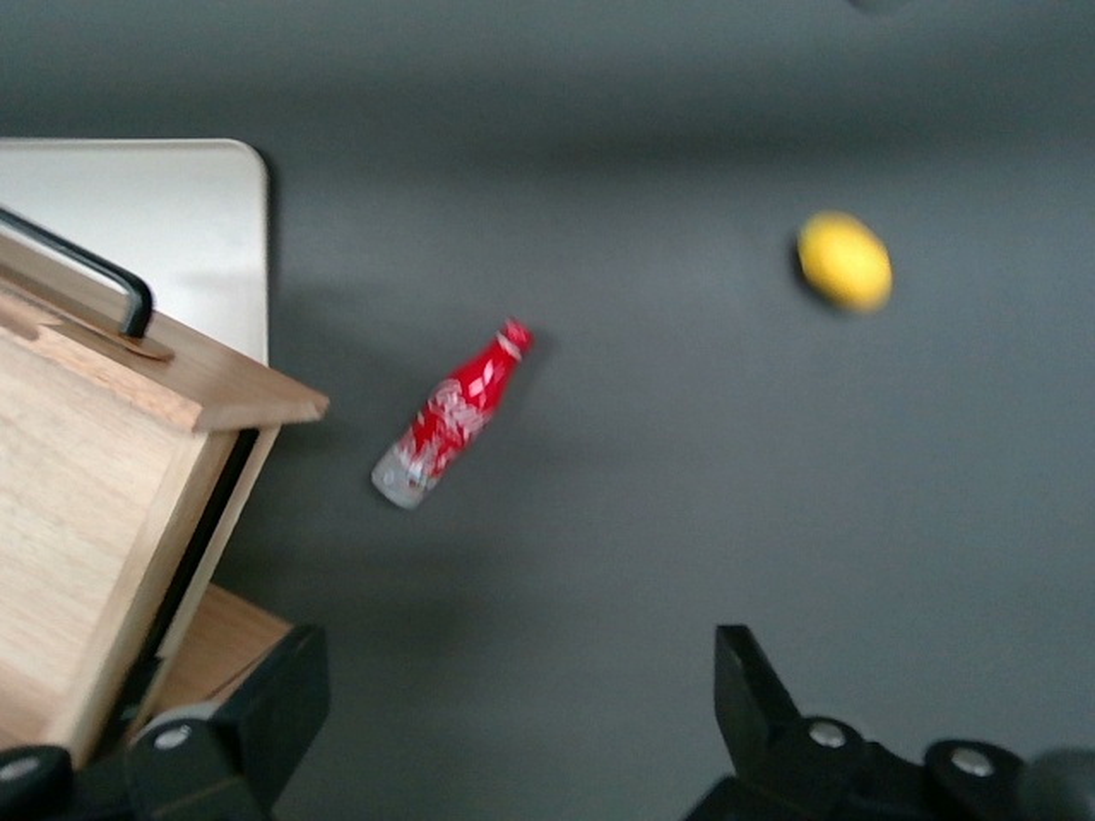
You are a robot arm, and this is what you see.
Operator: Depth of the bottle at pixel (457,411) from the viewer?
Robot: 57.0 cm
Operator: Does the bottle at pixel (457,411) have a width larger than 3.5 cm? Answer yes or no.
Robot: yes
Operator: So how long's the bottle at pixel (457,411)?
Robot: 19.6 cm
